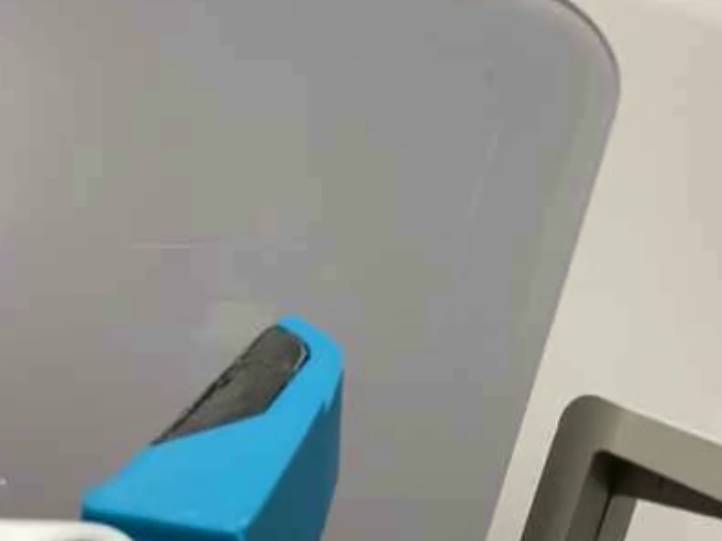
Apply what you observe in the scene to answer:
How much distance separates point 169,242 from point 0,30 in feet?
0.317

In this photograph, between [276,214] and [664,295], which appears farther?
[664,295]

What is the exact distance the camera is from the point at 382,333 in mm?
306

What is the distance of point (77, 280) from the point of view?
0.301 metres

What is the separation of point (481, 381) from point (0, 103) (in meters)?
0.202

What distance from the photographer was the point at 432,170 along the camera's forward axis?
1.006ft

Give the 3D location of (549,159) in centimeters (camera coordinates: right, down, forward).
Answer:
(7.1, -4.2, 30.9)

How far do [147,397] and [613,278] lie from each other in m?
0.596

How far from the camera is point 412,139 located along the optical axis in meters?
0.306

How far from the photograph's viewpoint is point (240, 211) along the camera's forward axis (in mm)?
303

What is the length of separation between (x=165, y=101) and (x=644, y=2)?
645 millimetres

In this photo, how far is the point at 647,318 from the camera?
80.7 centimetres

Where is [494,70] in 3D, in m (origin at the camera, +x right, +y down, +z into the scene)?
(0.050, -0.075, 0.308)

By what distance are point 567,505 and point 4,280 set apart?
0.244 metres

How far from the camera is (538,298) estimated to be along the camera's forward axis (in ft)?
1.011

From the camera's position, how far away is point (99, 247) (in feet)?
0.988

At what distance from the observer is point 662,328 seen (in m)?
0.807

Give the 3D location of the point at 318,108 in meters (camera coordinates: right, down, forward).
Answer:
(-0.016, -0.060, 0.304)

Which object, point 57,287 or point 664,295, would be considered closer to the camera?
point 57,287

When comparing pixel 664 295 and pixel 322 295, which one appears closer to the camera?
pixel 322 295

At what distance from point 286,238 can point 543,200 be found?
0.098 meters
